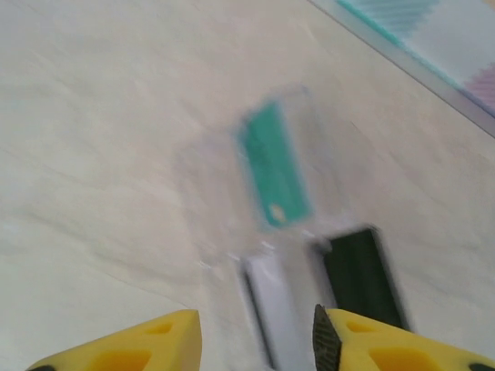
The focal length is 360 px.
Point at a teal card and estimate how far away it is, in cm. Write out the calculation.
Position in the image: (283, 204)
Endpoints: (256, 111), (289, 225)
Size in pixels = √((289 - 256)² + (225 - 111)²) = 119 px
Actual size ≈ 8.5 cm
Depth = focal length × actual size / size in pixels = 360 × 8.5 / 119 = 25.7 cm
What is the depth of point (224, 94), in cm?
34.9
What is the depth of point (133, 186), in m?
0.315
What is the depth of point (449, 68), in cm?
39.2
